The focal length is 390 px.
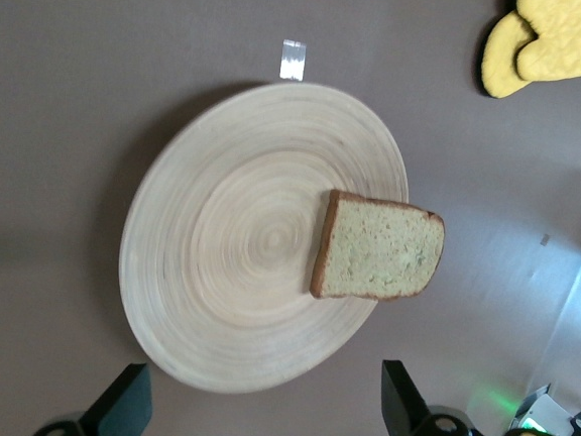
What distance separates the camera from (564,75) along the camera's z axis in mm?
548

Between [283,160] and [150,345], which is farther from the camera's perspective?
[283,160]

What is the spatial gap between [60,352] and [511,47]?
1.942ft

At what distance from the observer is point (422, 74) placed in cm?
43.8

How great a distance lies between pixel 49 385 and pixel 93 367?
0.108 ft

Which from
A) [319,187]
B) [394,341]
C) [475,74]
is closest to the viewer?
[319,187]

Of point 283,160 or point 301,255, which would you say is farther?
point 301,255

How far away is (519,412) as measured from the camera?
1052mm

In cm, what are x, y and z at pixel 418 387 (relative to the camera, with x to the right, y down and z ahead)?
(22.2, 29.4, 67.3)

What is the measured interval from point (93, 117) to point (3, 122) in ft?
0.171

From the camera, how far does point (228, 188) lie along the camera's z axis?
33.6 cm

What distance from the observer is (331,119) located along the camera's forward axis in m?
0.351

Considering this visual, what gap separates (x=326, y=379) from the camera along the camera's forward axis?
1.712 ft

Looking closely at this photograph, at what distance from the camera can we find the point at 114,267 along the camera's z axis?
0.319m

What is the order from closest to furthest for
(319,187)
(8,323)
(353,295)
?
(8,323) < (319,187) < (353,295)

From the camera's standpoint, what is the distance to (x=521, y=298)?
2.646 ft

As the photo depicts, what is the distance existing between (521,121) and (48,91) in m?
0.608

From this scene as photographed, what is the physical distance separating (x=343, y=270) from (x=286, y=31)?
0.777ft

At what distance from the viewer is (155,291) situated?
1.019ft

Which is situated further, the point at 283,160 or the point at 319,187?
the point at 319,187

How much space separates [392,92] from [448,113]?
0.105 meters

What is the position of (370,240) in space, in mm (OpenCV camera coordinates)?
(84, 24, 410)

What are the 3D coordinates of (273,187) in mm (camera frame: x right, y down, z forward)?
(-15, -28, 364)
